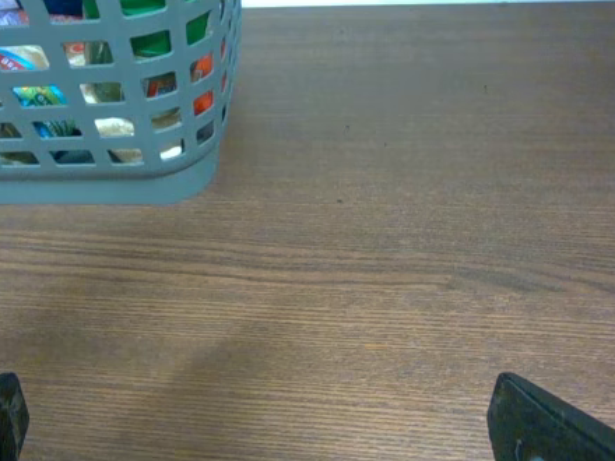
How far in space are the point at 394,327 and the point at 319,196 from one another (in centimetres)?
11.2

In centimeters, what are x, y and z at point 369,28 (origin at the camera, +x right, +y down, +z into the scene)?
(6.8, -22.5, 51.3)

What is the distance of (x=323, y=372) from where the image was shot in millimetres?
238

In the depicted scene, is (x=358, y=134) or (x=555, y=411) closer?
(x=555, y=411)

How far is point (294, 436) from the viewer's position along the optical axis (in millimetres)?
215

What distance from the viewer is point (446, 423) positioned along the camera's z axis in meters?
0.223

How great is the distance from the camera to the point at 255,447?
21.1cm

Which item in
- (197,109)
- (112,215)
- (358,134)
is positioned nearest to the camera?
(197,109)

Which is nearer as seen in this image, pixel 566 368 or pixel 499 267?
pixel 566 368

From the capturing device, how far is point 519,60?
0.464m

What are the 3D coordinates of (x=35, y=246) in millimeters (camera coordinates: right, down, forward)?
(-183, 11, 288)

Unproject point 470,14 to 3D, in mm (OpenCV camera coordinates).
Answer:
(185, -248, 540)

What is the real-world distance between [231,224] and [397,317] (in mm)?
124

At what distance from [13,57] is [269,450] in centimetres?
24.0

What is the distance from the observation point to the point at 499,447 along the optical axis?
9.5 cm

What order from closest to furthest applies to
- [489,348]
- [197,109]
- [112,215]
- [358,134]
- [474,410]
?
1. [474,410]
2. [489,348]
3. [197,109]
4. [112,215]
5. [358,134]

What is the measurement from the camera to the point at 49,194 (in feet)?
1.021

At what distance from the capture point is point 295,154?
359 millimetres

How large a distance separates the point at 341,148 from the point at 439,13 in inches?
11.21

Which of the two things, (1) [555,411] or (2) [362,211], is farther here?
(2) [362,211]

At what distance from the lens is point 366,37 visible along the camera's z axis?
0.499 metres

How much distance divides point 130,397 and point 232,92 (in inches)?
11.48

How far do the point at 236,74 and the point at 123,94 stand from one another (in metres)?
0.219
